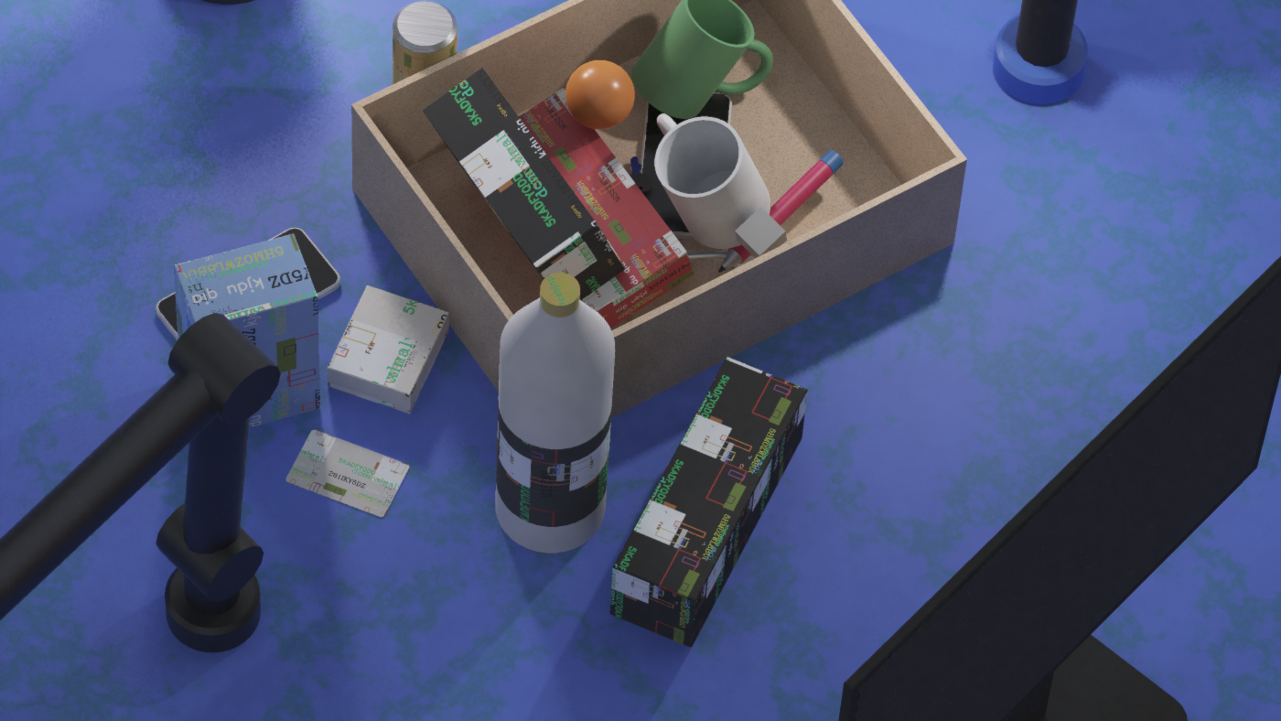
Looking at this photo, what's the depth of the marker seen at (791, 200)? No need to be exact.
=> Close to 443 cm.
If I drew a straight line from the marker seen at (791, 200) to the card seen at (348, 473), how long would it be? No need to be exact.
=> It's about 43 cm.
distance from camera to the card seen at (348, 473)? No need to be exact.
=> 432 cm, roughly.
distance camera point (431, 82)
No need to be exact.
=> 440 cm.
Camera distance of the cube seen at (760, 233)? No need to be exact.
=> 436 cm.
Judging from the image, how far is the cube seen at (760, 233) from the mug seen at (698, 57)? No need to be exact.
=> Straight line: 17 cm.
How far is the mug seen at (698, 57) from me, looking through this camera? No need to be exact.
=> The camera is 444 cm from the mug seen at (698, 57).
